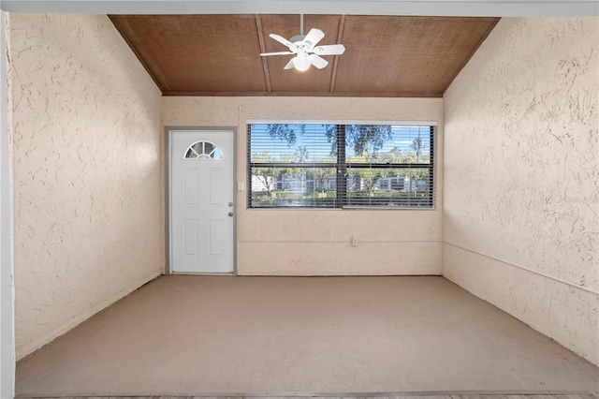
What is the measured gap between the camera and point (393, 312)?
9.79 feet

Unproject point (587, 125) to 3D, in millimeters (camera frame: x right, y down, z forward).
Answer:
(2123, -542, 2236)

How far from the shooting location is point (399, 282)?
13.0 ft

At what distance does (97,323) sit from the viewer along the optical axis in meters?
2.71

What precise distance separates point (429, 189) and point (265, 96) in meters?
2.67

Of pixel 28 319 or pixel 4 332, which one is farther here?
pixel 28 319

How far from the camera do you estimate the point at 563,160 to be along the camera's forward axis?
7.92ft

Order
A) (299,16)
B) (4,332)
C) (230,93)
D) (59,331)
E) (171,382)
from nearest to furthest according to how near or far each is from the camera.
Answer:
(4,332)
(171,382)
(59,331)
(299,16)
(230,93)

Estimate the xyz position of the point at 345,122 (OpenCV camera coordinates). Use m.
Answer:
(0.65, -1.08, 4.23)

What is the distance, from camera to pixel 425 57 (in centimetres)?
359

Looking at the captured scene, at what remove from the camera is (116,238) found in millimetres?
3258

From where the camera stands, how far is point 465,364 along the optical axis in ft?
6.82

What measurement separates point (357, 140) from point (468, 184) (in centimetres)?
152

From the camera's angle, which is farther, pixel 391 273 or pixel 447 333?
pixel 391 273

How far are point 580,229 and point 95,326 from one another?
402 cm

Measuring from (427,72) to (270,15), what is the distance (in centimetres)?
207

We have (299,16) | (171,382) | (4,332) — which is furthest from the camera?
(299,16)

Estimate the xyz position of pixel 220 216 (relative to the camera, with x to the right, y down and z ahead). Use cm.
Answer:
(-112, 25, 430)

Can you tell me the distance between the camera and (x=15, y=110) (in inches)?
83.1

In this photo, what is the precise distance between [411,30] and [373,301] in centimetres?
293

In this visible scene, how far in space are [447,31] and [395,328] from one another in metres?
3.07

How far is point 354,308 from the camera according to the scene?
308cm

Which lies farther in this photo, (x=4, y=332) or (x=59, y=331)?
(x=59, y=331)
